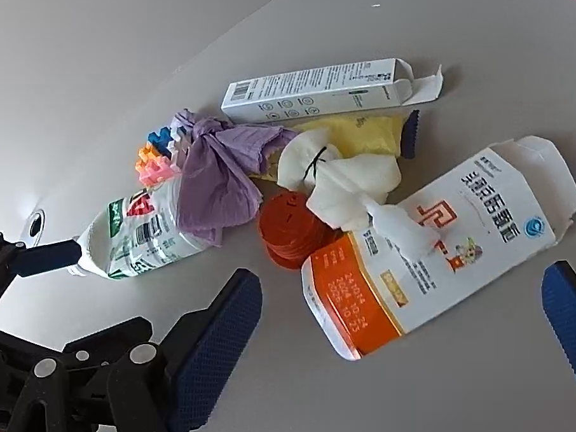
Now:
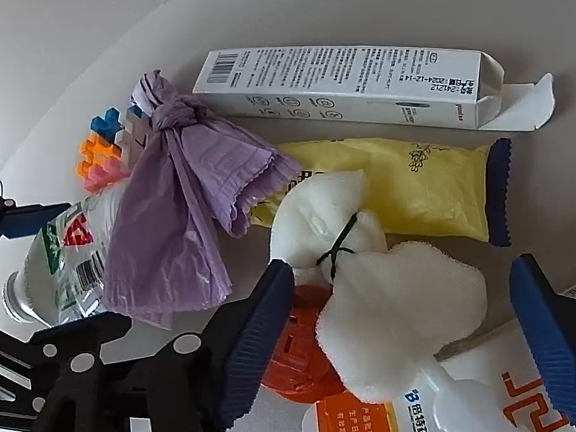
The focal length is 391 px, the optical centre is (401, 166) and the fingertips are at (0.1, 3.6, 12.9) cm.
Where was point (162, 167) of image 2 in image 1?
[206, 153]
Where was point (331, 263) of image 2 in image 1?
[313, 168]
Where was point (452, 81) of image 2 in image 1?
[379, 75]
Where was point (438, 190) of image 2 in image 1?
[371, 133]
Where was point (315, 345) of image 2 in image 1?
[305, 211]
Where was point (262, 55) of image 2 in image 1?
[266, 80]
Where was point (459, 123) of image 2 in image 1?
[388, 103]
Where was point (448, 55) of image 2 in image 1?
[376, 62]
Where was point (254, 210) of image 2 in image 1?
[272, 155]
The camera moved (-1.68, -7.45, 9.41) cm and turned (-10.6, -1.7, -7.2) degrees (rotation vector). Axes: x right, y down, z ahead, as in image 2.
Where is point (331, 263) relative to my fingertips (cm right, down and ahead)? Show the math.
Match in image 1: (313, 168)
Lens distortion: small
With the camera's turn undone = (313, 168) rotated by (10.6, 1.7, 7.2) degrees = (329, 85)
Disparity in y = 85 − 263 = -178 px
Pixels from centre = 85 − 166 = -81 px
Depth = (focal length × move down − pixels from centre × move ahead) / disparity = (391 × (-7.45) − (-81) × 9.41) / (-178) = (-2912.95 − (-762.21)) / (-178) = -2150.74 / (-178) = 12.1 cm
Right of the camera = (x − centre x) × depth / focal length = (331 − 401) × 12.1 / 391 = -2.2 cm
Down from the camera = (y − centre y) × depth / focal length = (263 − 166) × 12.1 / 391 = 3.0 cm
From the fingertips = (right, down, depth) − fingertips = (-2.2, 3.0, 12.1) − (0.1, 3.6, 12.9) = (-2.3, -0.6, -0.8) cm
Would the fingertips close on that exact spot? maybe
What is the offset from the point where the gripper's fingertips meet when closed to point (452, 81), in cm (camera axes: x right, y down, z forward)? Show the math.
Match in image 1: (379, 75)
Lens distortion: small
With the camera's turn undone = (379, 75) rotated by (10.6, 1.7, 7.2) degrees = (407, -7)
Disparity in y = -7 − 81 = -88 px
Pixels from centre = -7 − 166 = -173 px
Depth = (focal length × move down − pixels from centre × move ahead) / disparity = (391 × (-7.45) − (-173) × 9.41) / (-88) = (-2912.95 − (-1627.93)) / (-88) = -1285.02 / (-88) = 14.6 cm
Right of the camera = (x − centre x) × depth / focal length = (452 − 401) × 14.6 / 391 = 1.9 cm
Down from the camera = (y − centre y) × depth / focal length = (81 − 166) × 14.6 / 391 = -3.2 cm
From the fingertips = (right, down, depth) − fingertips = (1.9, -3.2, 14.6) − (0.1, 3.6, 12.9) = (1.8, -6.8, 1.7) cm
Would the fingertips close on that exact spot? no
